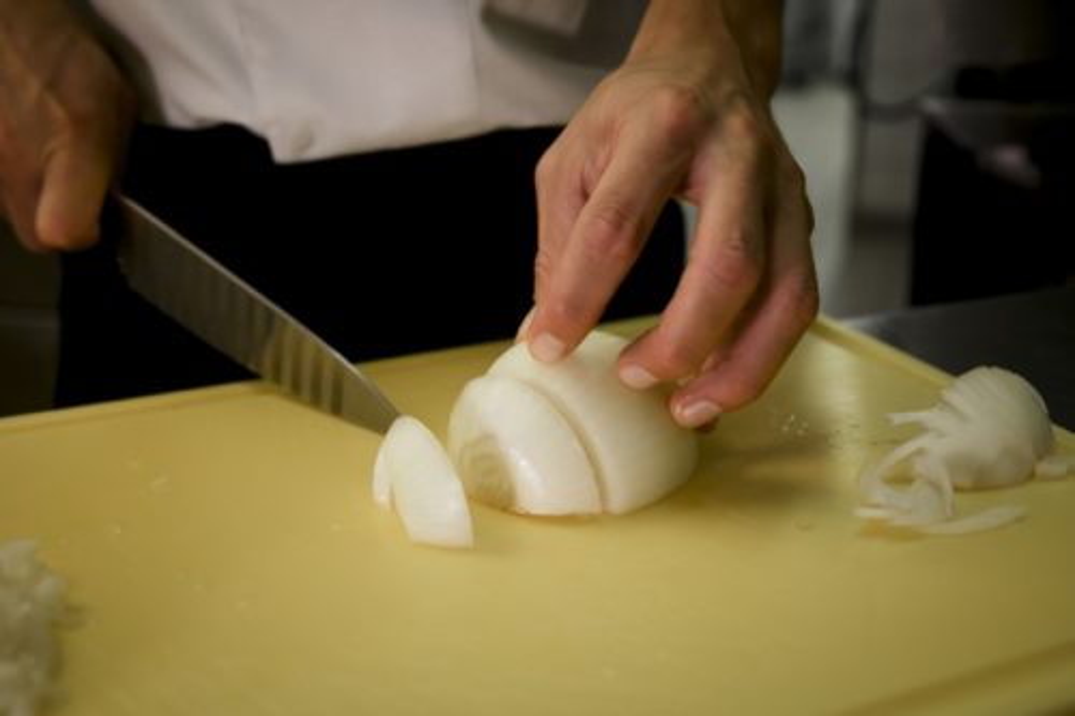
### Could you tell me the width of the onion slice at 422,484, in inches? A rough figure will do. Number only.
1

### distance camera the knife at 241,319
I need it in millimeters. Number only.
741

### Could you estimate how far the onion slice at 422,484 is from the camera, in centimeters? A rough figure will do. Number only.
64

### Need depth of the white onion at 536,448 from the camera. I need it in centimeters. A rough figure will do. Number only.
65

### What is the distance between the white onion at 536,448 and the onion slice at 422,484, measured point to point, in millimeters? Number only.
40

